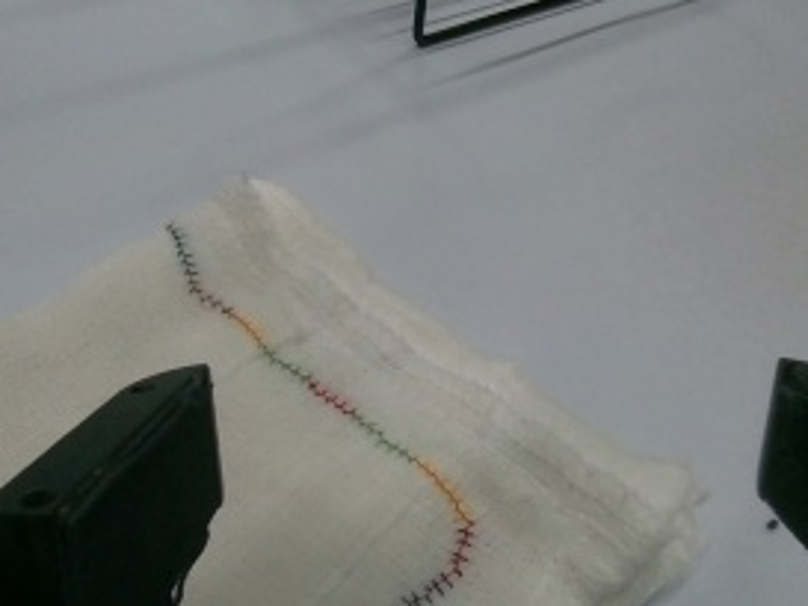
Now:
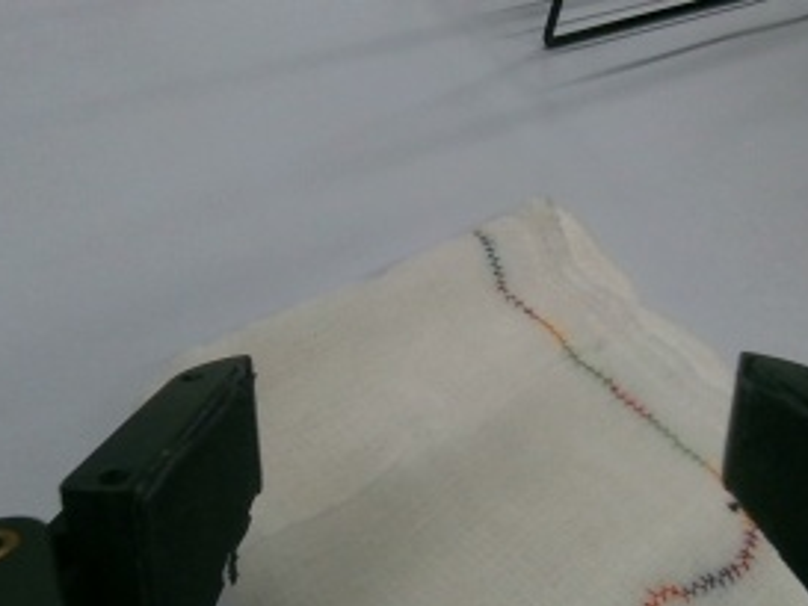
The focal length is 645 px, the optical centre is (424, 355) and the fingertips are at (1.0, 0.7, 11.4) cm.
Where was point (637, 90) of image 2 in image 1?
[516, 82]
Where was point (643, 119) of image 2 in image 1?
[523, 112]
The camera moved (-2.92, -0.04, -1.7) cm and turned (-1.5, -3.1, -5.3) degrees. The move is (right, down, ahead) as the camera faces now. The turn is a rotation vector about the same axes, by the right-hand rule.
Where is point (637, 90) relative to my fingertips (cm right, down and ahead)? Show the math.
In image 1: (516, 82)
Lens distortion: small
Without the rotation = (516, 82) rotated by (1.5, 3.1, 5.3) degrees = (579, 70)
Parallax in x = 579 - 637 = -58 px
Pixels from centre = 579 - 424 = 155 px
Depth = (focal length * move right - pixels from centre * move ahead) / parallax = (645 * (-2.92) - 155 * (-1.7)) / (-58) = (-1883.4 - (-263.5)) / (-58) = -1619.9 / (-58) = 27.9 cm
Right of the camera ~ 9.3 cm
Down from the camera ~ -11.6 cm
Offset = (right, down, depth) - fingertips = (9.3, -11.6, 27.9) - (1.0, 0.7, 11.4) = (8.3, -12.3, 16.5) cm
Is that point where the fingertips would close? no
